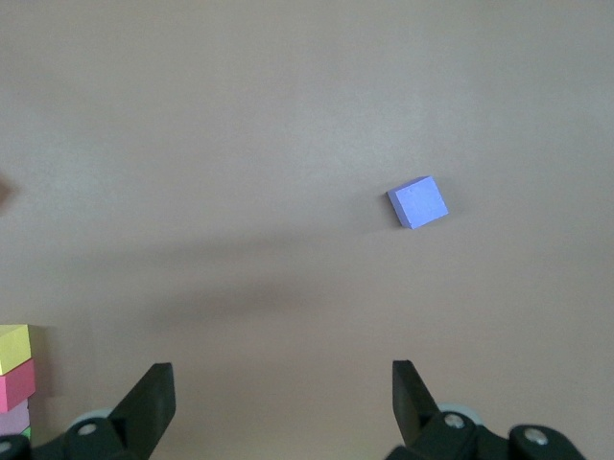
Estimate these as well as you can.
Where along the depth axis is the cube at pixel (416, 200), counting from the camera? 0.538m.
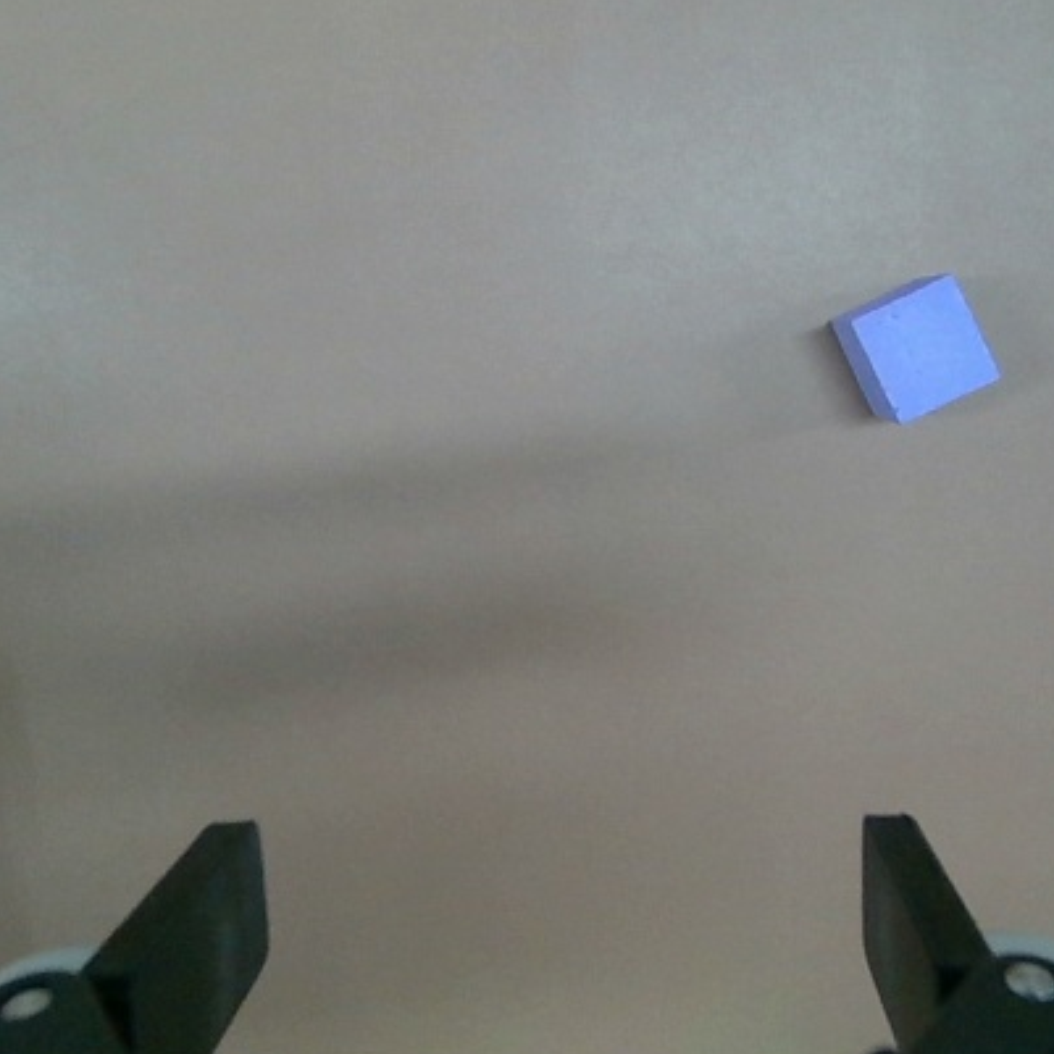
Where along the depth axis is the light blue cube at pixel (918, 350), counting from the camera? 0.529m.
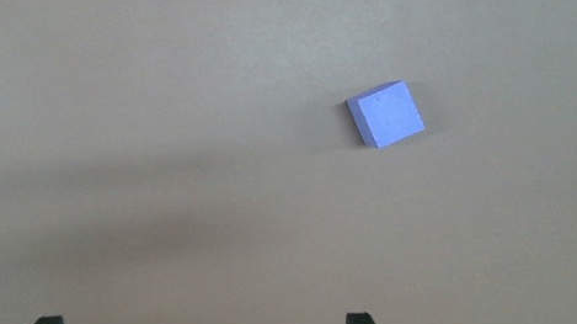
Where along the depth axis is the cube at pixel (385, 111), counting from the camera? 0.540m.
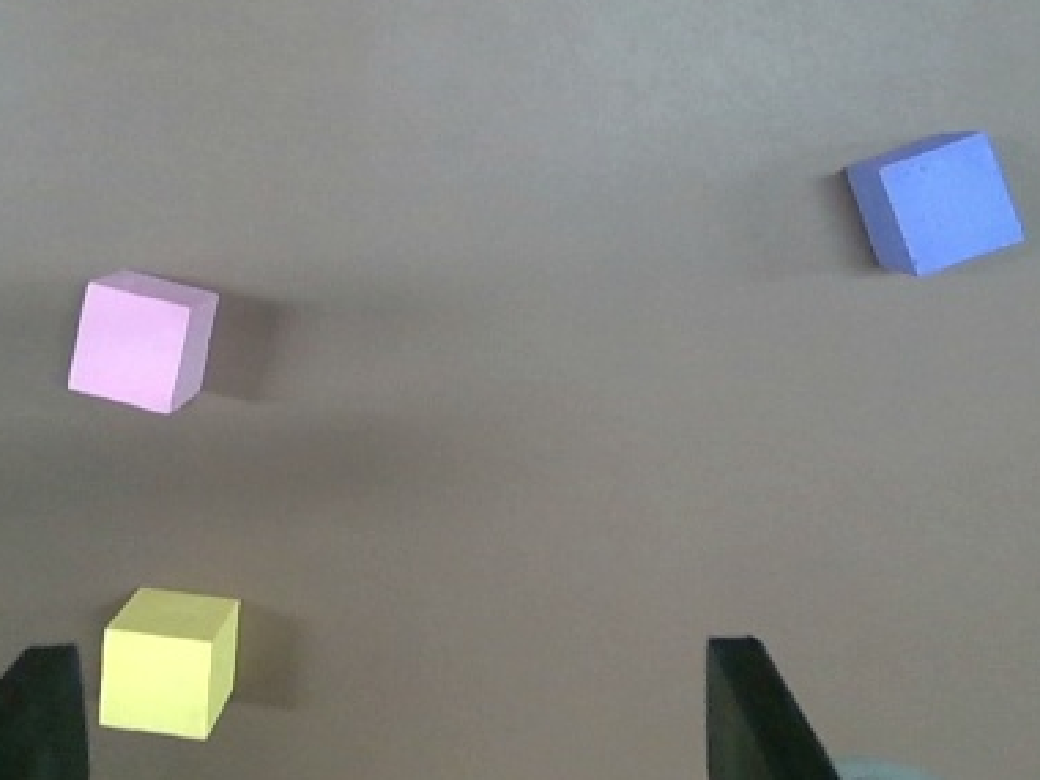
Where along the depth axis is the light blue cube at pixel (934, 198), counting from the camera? 0.548m.
